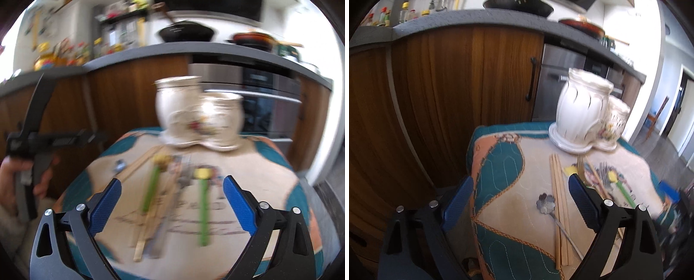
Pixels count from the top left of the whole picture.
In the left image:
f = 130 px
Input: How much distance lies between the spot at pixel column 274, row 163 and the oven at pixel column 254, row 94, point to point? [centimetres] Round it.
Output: 32
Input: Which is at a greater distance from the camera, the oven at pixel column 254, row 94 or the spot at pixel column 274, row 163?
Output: oven at pixel column 254, row 94
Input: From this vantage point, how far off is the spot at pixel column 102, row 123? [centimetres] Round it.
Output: 57
